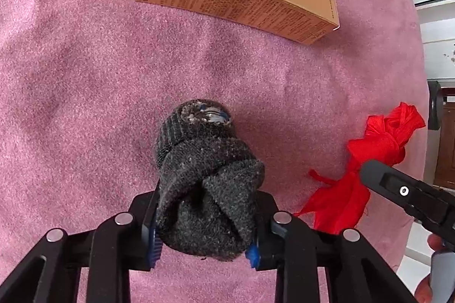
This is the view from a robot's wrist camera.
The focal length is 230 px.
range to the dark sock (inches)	3
